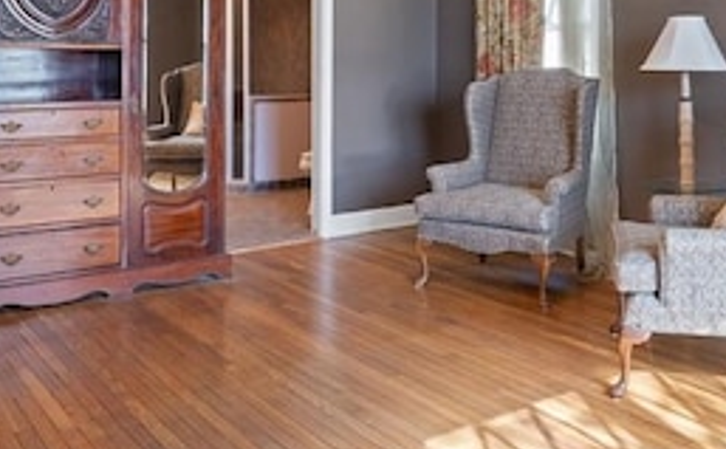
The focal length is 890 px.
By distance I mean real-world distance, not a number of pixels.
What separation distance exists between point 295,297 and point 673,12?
258 centimetres

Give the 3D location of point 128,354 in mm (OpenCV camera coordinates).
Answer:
(-977, 524, 3889)

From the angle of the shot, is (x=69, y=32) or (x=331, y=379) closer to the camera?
(x=331, y=379)

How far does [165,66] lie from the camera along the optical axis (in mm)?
4754

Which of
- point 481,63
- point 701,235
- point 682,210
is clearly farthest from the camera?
point 481,63

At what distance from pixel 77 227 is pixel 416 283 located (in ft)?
5.95

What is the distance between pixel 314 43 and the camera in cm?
605

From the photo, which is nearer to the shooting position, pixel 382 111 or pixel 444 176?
pixel 444 176

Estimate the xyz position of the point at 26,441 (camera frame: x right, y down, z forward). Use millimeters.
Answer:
(-1077, 681, 3043)

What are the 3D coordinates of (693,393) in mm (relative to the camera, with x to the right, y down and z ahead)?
(1236, 618, 3368)

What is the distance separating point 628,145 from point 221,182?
2350 mm

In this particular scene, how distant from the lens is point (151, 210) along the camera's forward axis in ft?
15.9

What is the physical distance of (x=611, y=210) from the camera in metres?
5.16

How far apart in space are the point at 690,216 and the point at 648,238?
15.6 inches

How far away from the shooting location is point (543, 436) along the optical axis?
3.02m

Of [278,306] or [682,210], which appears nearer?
[682,210]

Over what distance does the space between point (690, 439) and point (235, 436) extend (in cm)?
149

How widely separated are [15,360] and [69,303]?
0.83 m

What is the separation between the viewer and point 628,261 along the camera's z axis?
3265 millimetres

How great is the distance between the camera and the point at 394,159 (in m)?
6.48

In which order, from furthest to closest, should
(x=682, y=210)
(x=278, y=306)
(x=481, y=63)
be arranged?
(x=481, y=63), (x=278, y=306), (x=682, y=210)

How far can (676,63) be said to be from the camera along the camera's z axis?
4123 millimetres

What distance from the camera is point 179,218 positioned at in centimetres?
494
